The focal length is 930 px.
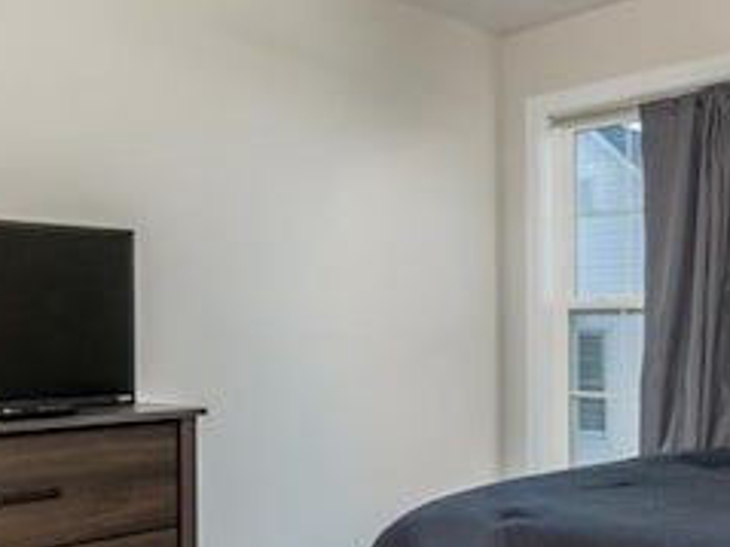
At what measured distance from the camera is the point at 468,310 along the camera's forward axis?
3739mm

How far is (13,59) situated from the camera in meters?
2.60

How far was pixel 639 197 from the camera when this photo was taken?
3580 millimetres

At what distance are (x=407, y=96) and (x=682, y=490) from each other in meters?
1.97

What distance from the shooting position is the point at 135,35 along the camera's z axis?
2837 millimetres

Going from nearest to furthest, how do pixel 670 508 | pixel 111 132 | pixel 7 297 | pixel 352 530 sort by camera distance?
pixel 670 508
pixel 7 297
pixel 111 132
pixel 352 530

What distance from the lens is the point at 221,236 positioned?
2980 millimetres

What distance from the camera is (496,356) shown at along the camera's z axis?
12.7 feet

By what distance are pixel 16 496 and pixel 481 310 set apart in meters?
2.18

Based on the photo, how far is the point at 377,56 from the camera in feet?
11.4

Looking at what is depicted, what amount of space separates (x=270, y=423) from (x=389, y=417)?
1.78 feet

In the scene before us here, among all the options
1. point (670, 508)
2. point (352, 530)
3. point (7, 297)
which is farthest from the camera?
point (352, 530)

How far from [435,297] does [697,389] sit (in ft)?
3.43

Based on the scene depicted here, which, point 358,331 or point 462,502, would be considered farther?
point 358,331

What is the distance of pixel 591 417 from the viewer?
12.3 feet

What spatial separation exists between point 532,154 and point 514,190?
169 millimetres

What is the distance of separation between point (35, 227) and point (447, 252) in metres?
1.76

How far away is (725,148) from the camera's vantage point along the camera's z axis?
10.3 feet

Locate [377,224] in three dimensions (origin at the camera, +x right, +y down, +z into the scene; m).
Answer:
(0.06, -0.18, 3.42)

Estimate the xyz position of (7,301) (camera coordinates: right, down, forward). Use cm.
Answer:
(-82, 7, 225)

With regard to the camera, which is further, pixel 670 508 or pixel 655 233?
pixel 655 233

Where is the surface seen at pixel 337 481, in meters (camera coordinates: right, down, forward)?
(-0.09, 0.73, 3.26)

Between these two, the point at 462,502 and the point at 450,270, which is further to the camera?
the point at 450,270
